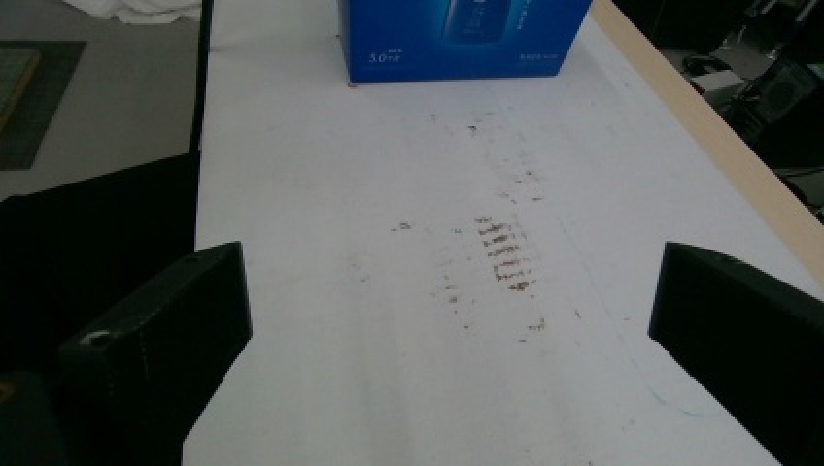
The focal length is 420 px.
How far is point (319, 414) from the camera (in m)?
0.263
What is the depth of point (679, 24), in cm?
182.7
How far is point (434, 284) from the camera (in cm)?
32.3
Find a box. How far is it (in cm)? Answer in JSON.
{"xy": [463, 33], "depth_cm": 42.8}
